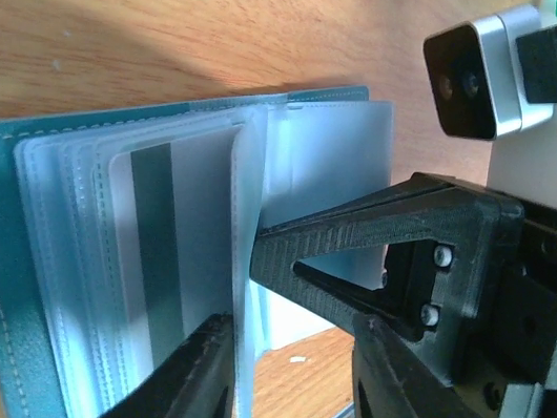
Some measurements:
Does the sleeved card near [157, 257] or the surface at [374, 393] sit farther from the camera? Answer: The sleeved card near [157, 257], by depth.
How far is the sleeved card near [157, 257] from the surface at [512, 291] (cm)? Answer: Around 10.6 cm, point to point.
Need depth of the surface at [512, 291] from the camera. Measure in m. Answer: I'd say 0.123 m.
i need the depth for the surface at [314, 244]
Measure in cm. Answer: Its depth is about 13.4 cm.
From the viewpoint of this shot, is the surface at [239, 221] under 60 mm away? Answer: No.
